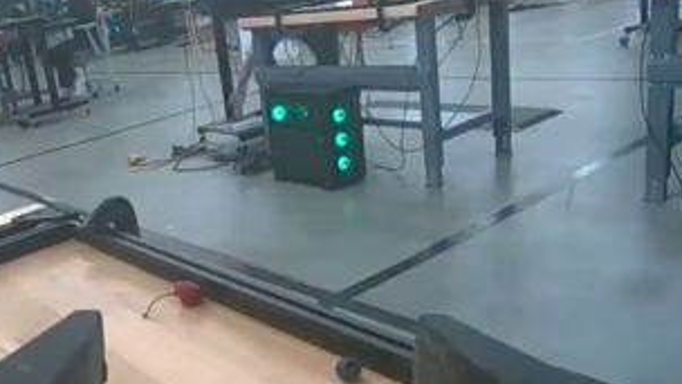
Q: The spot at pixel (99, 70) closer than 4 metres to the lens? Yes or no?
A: No.
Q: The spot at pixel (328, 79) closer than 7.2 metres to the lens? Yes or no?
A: Yes.
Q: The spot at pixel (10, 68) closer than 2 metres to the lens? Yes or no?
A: No.
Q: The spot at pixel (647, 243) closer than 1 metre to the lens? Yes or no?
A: No.
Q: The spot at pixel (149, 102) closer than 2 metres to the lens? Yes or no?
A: No.
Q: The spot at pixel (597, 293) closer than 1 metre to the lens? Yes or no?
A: No.
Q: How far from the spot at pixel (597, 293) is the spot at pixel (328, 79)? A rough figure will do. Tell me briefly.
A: Roughly 1.6 metres.
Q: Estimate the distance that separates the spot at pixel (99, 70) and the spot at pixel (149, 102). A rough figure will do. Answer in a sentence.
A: My estimate is 0.5 metres.
